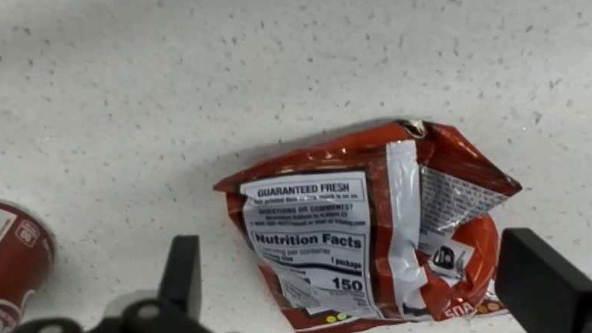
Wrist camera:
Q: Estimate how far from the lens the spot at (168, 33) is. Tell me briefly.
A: It's 9.3 inches away.
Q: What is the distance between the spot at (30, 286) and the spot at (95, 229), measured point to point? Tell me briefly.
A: Straight line: 1.7 inches.
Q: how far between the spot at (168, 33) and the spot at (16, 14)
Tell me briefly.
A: That's roughly 2.6 inches.
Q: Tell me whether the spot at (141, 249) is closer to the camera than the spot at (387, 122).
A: no
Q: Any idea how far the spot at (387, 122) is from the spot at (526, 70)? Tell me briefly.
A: Estimated: 2.3 inches.
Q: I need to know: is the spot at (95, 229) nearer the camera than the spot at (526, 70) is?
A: no
